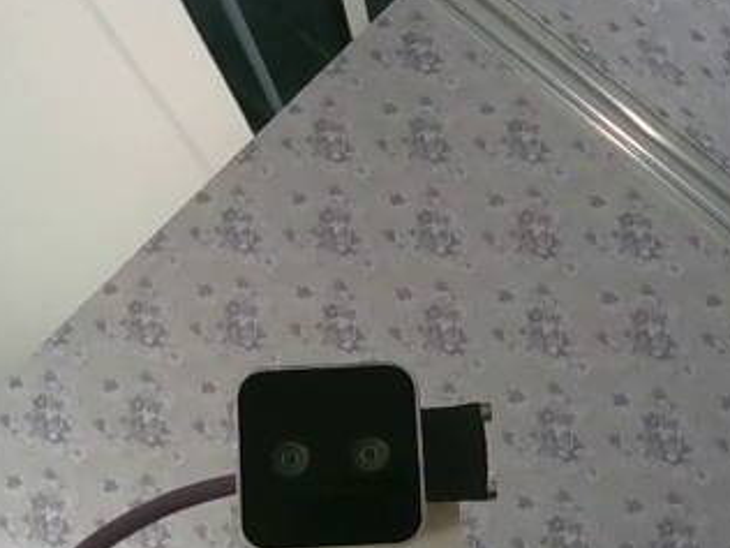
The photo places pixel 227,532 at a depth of 739 mm.
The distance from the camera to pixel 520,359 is 756 mm.
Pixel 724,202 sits 753 mm from the camera.
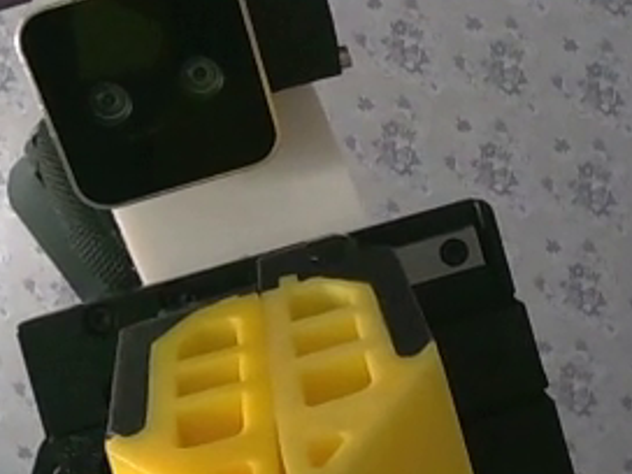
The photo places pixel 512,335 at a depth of 193 mm.
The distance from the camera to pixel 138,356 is 156 mm.
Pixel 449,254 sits 198 mm from the camera.
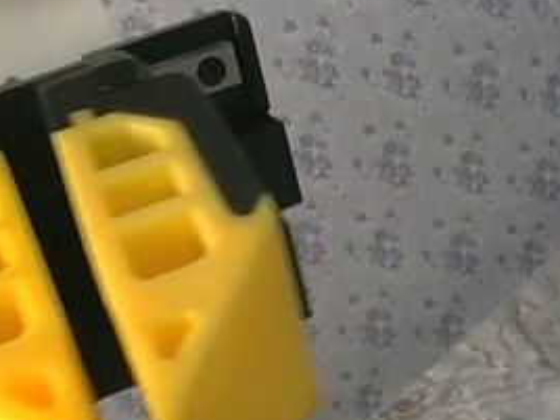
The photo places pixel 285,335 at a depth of 113 mm.
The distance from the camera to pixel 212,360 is 98 mm.
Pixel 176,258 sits 112 mm from the camera.
